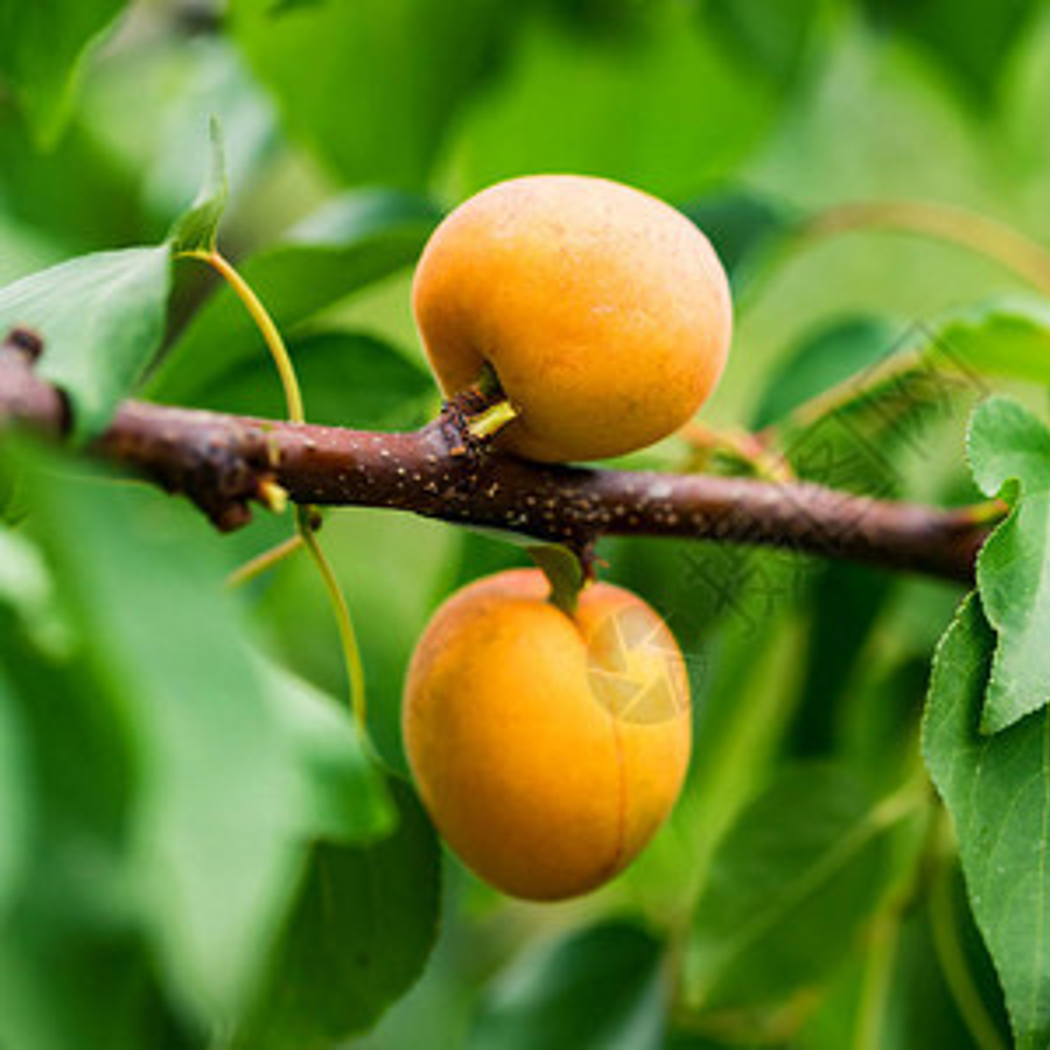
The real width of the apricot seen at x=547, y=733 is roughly 3.9 centimetres.
